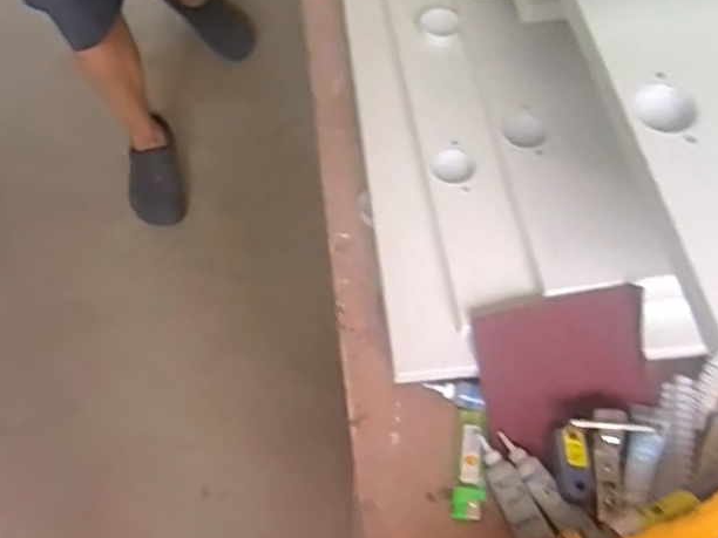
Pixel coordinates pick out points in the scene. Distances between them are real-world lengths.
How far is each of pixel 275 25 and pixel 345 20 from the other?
1.026 meters

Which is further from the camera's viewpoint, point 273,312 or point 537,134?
point 273,312

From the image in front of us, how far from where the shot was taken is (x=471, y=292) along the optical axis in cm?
54.4

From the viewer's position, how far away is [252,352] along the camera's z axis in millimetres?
1429

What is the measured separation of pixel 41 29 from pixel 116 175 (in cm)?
49.6

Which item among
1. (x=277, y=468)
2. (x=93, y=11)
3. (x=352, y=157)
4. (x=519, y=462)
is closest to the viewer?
(x=519, y=462)

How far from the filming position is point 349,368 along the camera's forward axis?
579mm

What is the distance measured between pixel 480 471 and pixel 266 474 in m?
0.838

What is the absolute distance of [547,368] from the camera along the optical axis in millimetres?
547

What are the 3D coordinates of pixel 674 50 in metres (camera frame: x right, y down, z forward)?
(0.208, -0.144, 0.495)

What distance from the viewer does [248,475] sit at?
1312mm

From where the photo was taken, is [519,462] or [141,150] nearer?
[519,462]

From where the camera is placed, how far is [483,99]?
24.68 inches

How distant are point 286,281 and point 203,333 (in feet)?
0.647

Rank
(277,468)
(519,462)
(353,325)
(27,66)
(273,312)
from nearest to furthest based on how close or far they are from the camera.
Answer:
(519,462) < (353,325) < (277,468) < (273,312) < (27,66)

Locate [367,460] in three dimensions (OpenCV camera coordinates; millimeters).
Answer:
(6, 140, 540)

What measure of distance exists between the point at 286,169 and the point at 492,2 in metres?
0.935

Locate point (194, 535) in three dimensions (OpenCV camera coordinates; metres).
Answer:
(-0.285, 0.460, 1.269)

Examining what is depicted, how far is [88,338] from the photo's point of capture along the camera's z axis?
150.1 cm

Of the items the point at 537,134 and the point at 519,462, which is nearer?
the point at 519,462

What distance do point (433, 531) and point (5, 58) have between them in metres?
1.683

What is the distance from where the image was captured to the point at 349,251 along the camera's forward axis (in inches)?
24.81

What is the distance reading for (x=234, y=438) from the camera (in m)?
1.361
